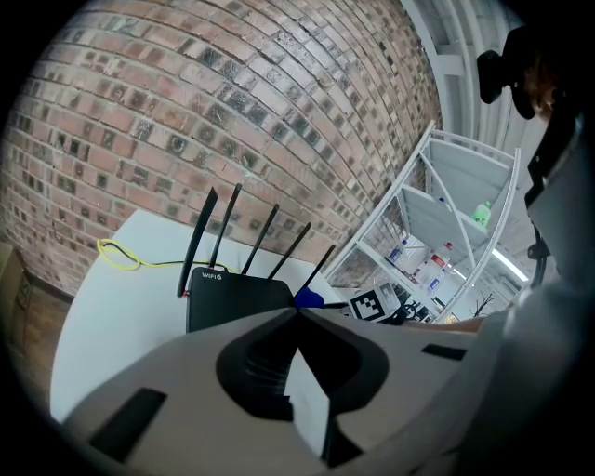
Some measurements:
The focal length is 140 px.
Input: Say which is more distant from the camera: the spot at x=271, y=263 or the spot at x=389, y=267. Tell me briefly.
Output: My answer is the spot at x=389, y=267.
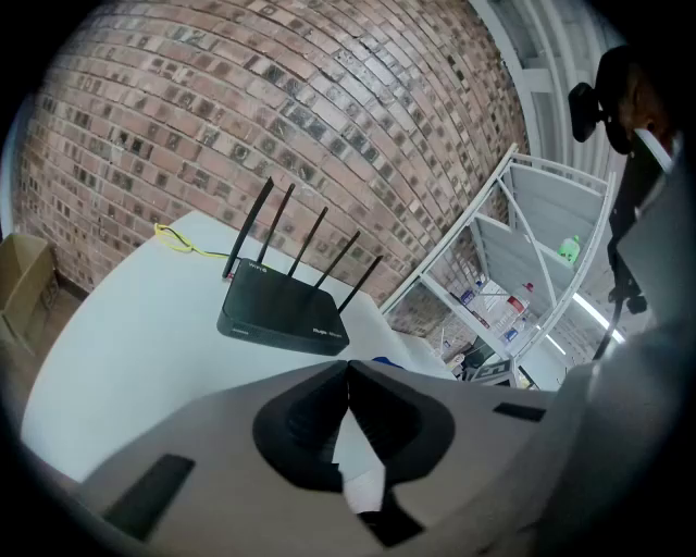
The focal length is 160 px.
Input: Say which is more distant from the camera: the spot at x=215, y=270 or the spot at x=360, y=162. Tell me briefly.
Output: My answer is the spot at x=360, y=162.
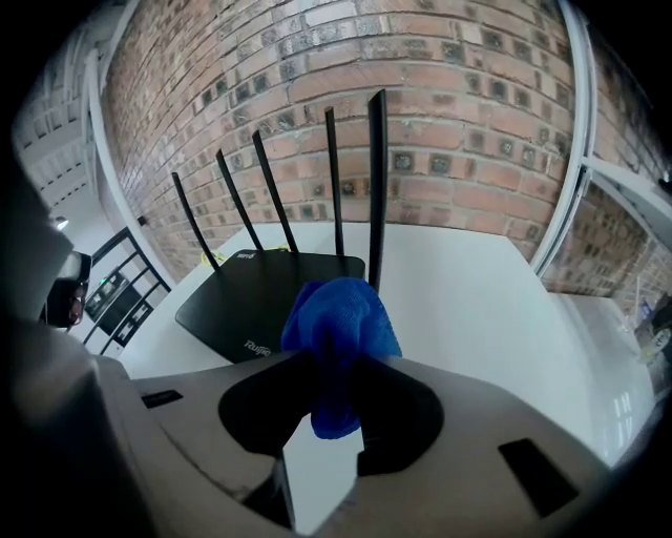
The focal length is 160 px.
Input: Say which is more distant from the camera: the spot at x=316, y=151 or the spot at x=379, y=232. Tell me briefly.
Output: My answer is the spot at x=316, y=151.
